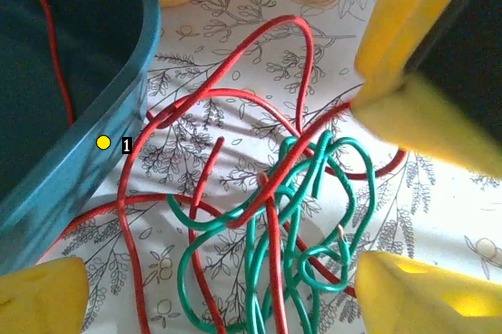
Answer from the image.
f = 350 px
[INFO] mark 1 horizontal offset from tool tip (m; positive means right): -0.040
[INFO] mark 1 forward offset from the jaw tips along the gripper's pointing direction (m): 0.039
